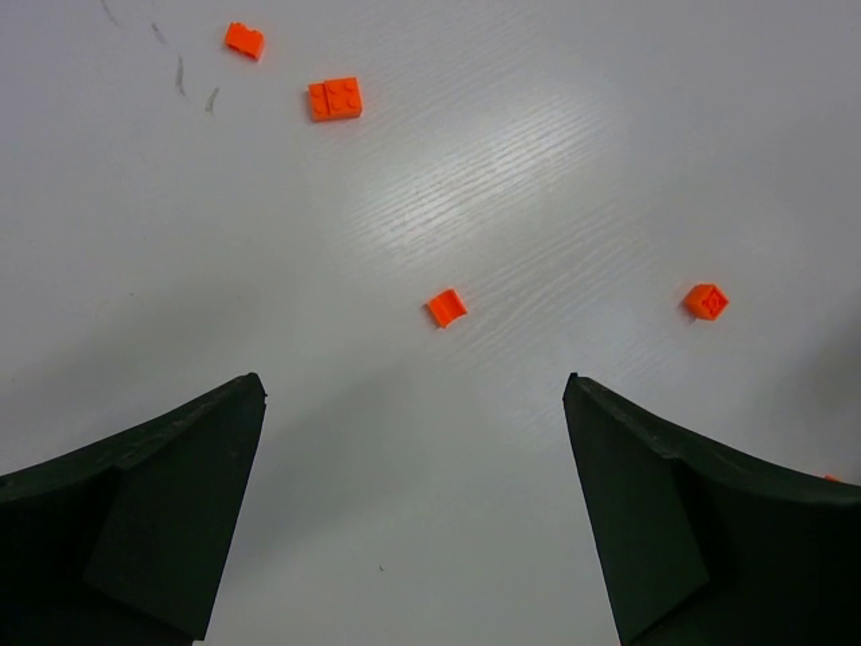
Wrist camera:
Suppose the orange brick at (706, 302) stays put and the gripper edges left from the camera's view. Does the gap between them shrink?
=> no
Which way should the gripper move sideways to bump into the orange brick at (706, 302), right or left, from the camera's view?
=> right
